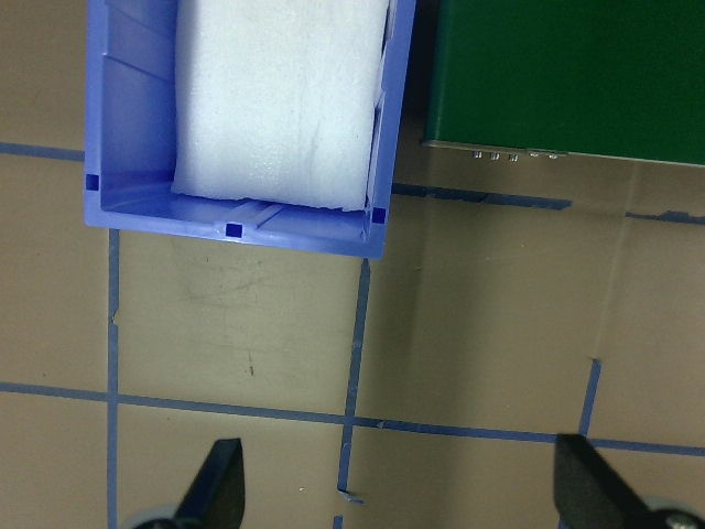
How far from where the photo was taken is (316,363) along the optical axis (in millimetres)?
503

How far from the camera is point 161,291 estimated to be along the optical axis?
487 millimetres

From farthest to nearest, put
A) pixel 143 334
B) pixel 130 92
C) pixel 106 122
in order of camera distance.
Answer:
pixel 143 334 → pixel 130 92 → pixel 106 122

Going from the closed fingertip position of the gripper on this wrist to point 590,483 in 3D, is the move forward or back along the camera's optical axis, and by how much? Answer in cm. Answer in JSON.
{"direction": "back", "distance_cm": 3.9}

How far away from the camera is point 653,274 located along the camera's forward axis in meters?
0.48

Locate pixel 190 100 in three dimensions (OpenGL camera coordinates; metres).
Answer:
(-0.138, 0.134, -0.420)

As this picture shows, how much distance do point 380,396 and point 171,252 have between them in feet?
0.81

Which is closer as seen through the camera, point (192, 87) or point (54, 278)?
point (192, 87)

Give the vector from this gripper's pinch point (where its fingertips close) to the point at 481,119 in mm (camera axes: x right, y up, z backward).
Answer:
(82, 167, -225)

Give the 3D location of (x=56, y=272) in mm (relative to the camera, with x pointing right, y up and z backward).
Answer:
(-285, -9, -483)

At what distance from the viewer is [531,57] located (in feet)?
1.24

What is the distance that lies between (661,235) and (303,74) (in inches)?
14.12

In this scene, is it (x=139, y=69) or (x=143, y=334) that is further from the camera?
(x=143, y=334)

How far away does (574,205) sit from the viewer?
47.0 cm

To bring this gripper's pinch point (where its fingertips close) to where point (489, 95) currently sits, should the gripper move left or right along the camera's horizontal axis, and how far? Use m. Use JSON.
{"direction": "right", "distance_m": 0.087}

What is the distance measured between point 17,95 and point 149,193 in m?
0.18

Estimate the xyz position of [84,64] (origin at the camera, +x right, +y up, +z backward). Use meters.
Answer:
(-0.238, 0.174, -0.443)

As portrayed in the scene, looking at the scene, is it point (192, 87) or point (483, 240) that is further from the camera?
point (483, 240)

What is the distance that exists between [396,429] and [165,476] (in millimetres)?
245

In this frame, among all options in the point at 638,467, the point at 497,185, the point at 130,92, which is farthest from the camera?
the point at 638,467

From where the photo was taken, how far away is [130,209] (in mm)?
345

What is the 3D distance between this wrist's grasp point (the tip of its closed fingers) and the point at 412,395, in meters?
0.36

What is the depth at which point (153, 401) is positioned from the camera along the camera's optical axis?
1.680 feet

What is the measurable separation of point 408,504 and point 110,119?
45.8 centimetres

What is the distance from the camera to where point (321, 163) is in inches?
17.05

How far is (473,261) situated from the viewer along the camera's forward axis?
0.48 meters

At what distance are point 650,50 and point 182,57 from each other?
361mm
